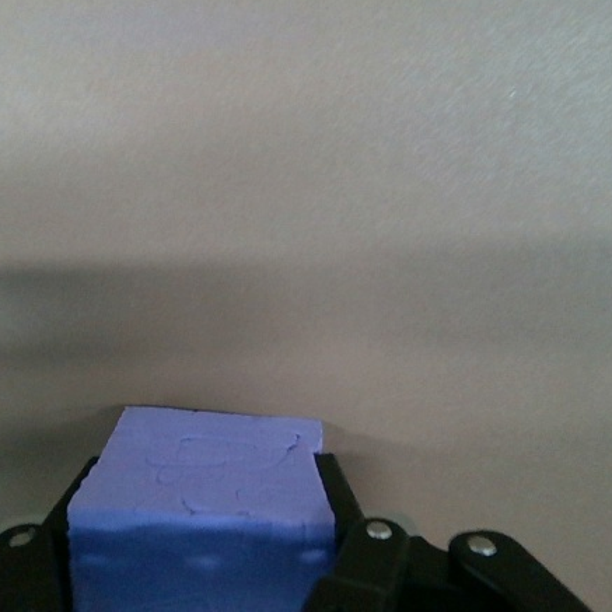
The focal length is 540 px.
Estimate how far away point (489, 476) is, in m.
0.164
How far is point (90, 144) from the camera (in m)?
0.160
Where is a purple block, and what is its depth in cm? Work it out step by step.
Location: (200, 513)
Opposite edges: (69, 509), (329, 509)
Size in the image = 329 - 69 = 260 px
Physical size ~ 5.6 cm
Depth = focal length * physical size / size in the image = 540 * 5.6 / 260 = 11.6 cm
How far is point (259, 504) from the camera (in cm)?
12.1
